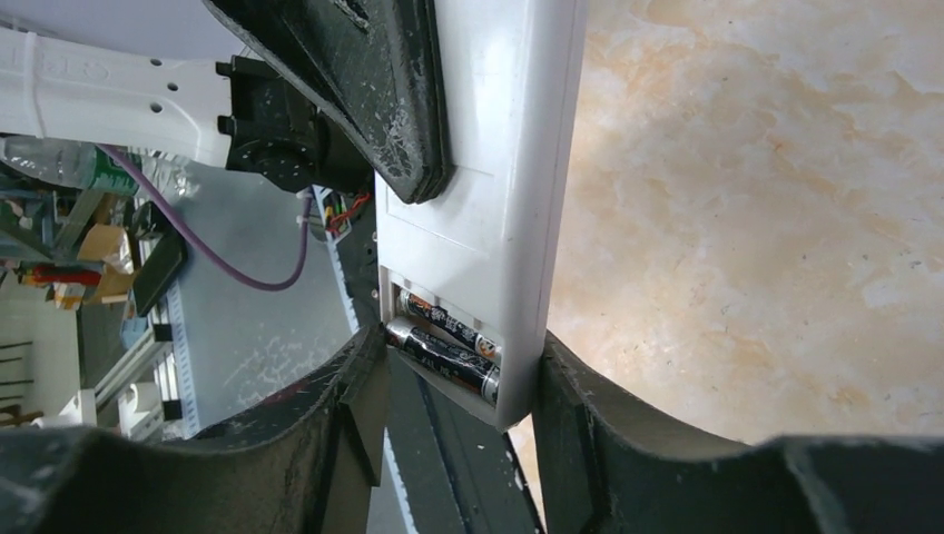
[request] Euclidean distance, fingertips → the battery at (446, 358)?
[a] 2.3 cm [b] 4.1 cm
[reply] [a] 2.3 cm
